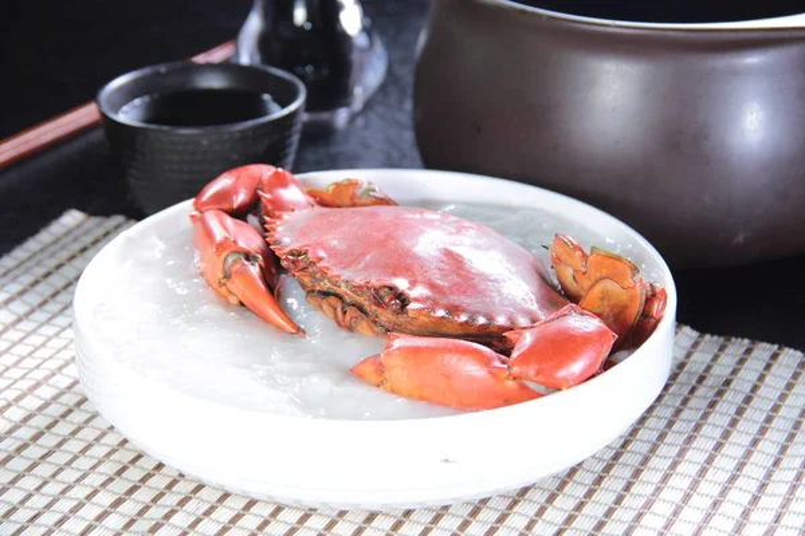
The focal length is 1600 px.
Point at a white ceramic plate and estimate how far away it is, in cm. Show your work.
Position in the image: (372, 442)
Opposite edges: (98, 406), (666, 378)
Size in the image = √((666 − 98)² + (406 − 378)²) = 569 px
Physical size ≈ 21.5 cm
Distance = focal length × physical size / size in the image = 1600 × 21.5 / 569 = 60.5 cm
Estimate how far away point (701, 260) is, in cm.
77.5
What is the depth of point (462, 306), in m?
0.648
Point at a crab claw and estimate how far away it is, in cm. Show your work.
Position in the image: (487, 367)
Opposite edges: (358, 375), (611, 346)
Size in the image = √((611 − 358)² + (375 − 346)²) = 255 px
Physical size ≈ 9.7 cm
Distance = focal length × physical size / size in the image = 1600 × 9.7 / 255 = 60.9 cm
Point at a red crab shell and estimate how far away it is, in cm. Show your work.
Position in the image: (412, 272)
Opposite edges: (267, 240), (565, 302)
Size in the image = √((565 − 267)² + (302 − 240)²) = 304 px
Physical size ≈ 12.9 cm
Distance = focal length × physical size / size in the image = 1600 × 12.9 / 304 = 67.9 cm
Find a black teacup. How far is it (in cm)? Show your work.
Position in the image: (199, 123)
Opposite edges: (110, 142), (303, 105)
Size in the image = √((303 − 110)² + (142 − 105)²) = 197 px
Physical size ≈ 10.7 cm
Distance = focal length × physical size / size in the image = 1600 × 10.7 / 197 = 86.9 cm
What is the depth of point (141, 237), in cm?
73.8
